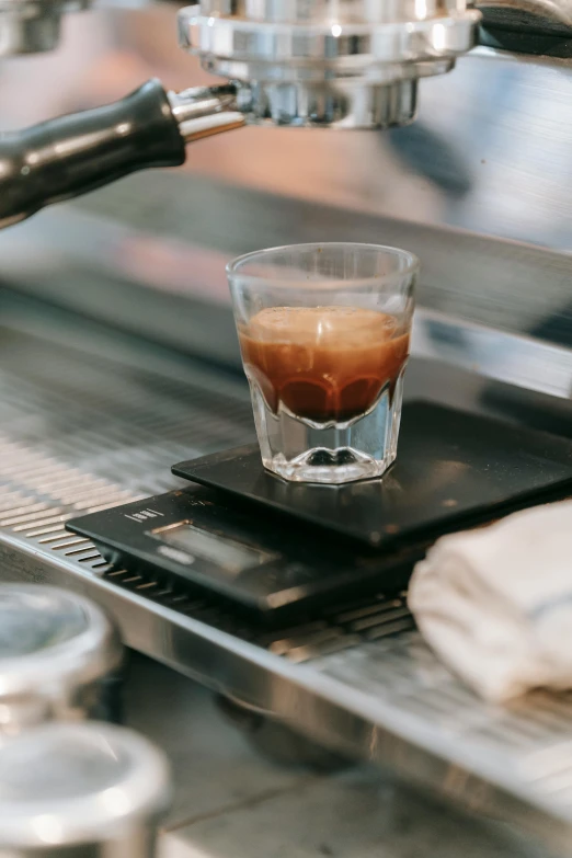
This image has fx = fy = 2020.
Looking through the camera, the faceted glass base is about 76.8cm away.
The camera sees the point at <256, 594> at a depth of 68.0cm.
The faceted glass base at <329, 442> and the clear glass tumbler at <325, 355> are 3.4cm apart.
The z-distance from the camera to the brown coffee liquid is 75.9cm.
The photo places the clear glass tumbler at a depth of 75.9cm.
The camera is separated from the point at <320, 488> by 75.6cm.
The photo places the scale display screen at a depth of 72.6cm.
